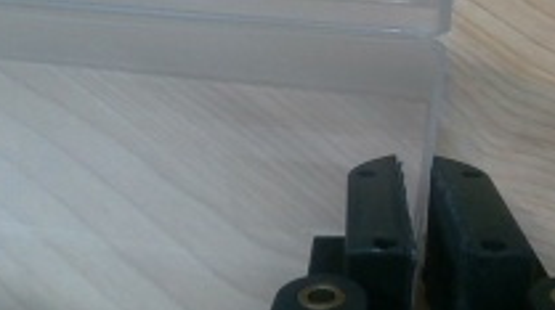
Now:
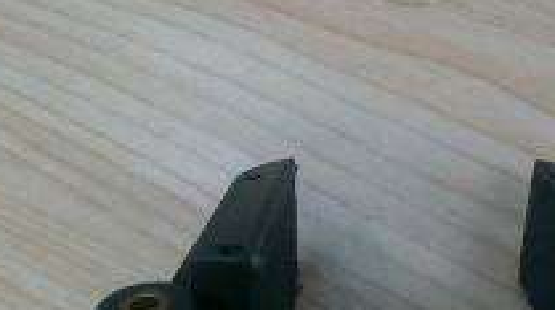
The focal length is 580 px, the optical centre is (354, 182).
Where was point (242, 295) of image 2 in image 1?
on the gripper
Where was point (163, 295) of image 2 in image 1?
on the gripper
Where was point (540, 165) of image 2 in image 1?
on the gripper
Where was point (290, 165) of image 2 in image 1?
on the gripper
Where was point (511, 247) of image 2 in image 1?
moved
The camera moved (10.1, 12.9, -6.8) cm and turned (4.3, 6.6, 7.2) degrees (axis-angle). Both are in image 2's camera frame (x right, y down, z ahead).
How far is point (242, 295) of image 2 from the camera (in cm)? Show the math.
In image 1: it moves with the camera, so can't triangulate
Depth by eye ≈ 6.8 cm
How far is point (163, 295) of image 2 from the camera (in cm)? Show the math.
In image 1: it moves with the camera, so can't triangulate
Depth by eye ≈ 6.7 cm
